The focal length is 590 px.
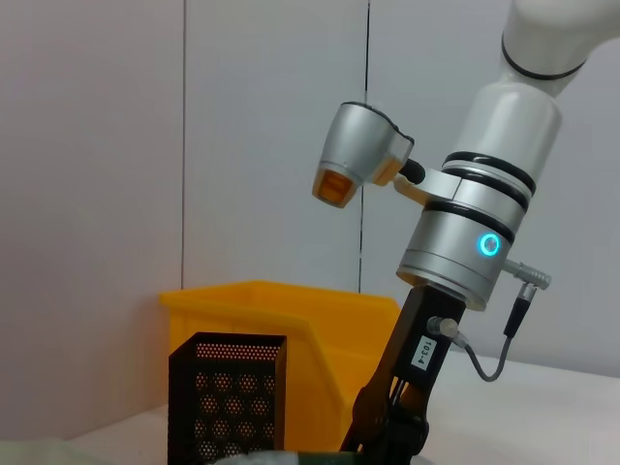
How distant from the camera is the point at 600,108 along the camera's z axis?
782 millimetres

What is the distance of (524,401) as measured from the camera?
2.147 feet

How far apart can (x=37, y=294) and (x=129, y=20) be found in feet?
0.85

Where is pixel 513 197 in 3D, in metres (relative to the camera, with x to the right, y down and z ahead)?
(0.125, -0.023, 0.352)

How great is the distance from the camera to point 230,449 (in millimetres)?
393

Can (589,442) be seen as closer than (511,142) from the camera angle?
No

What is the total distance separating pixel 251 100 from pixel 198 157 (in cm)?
11.7

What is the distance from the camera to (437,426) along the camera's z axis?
573 millimetres

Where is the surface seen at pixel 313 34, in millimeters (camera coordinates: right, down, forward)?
(13, -275, 810)

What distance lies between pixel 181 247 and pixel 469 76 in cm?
50.1

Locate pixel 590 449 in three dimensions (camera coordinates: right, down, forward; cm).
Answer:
(25.4, 19.0, 52.8)

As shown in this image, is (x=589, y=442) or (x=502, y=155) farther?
(x=589, y=442)

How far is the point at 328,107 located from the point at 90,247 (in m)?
0.45

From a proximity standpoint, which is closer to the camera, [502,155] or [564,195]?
[502,155]

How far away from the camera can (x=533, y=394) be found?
678 mm

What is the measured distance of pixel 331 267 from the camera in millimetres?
894

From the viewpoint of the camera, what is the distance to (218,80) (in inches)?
25.76

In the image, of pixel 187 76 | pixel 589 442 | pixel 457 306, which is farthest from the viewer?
pixel 187 76

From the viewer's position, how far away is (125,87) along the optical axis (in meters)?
0.55

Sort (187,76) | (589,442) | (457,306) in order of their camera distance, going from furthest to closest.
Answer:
(187,76)
(589,442)
(457,306)

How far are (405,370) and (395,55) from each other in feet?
2.21

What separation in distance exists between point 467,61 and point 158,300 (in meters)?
0.56

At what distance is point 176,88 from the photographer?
60.2 centimetres
